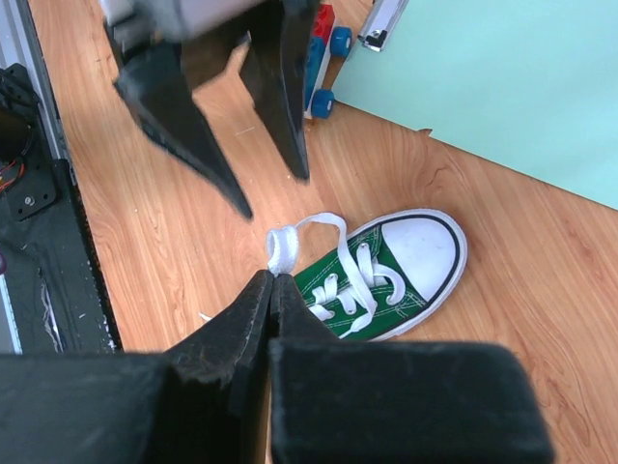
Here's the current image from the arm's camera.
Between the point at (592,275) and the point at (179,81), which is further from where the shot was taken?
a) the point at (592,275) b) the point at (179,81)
a) the point at (592,275)
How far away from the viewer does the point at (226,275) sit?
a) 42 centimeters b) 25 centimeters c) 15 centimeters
a) 42 centimeters
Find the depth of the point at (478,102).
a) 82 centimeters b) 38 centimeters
b) 38 centimeters
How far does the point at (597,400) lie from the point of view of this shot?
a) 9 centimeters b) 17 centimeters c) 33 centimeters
c) 33 centimeters
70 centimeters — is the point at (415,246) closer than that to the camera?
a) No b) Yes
b) Yes
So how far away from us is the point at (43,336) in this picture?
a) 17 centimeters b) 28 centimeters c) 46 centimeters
c) 46 centimeters
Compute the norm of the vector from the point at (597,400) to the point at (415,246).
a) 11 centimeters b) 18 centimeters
b) 18 centimeters
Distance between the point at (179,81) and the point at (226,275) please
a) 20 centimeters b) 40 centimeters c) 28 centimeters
c) 28 centimeters
